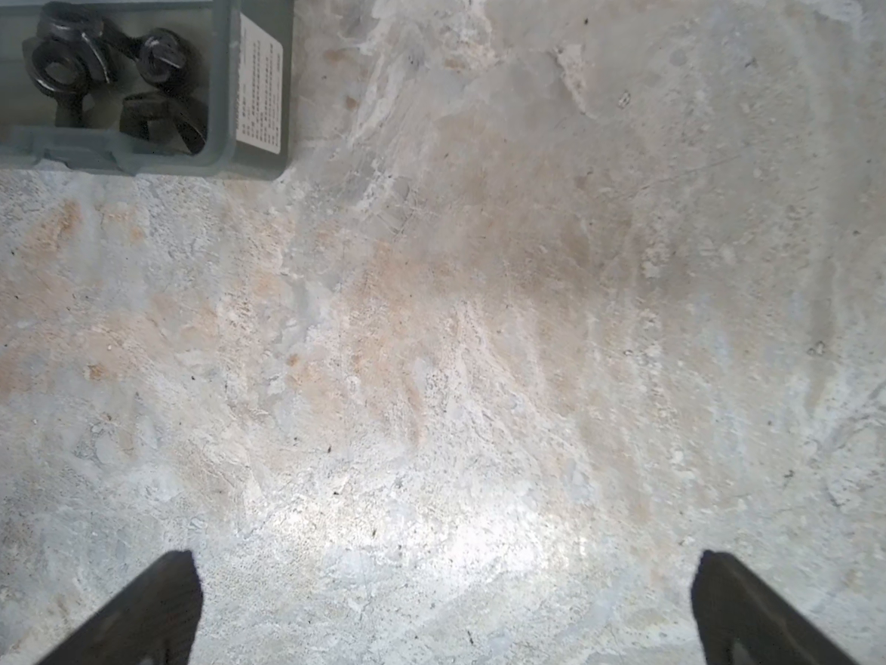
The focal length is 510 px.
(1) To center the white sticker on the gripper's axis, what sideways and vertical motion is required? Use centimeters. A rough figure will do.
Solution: The move is 6 cm left and 7 cm up.
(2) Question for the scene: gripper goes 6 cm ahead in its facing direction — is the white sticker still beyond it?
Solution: Yes.
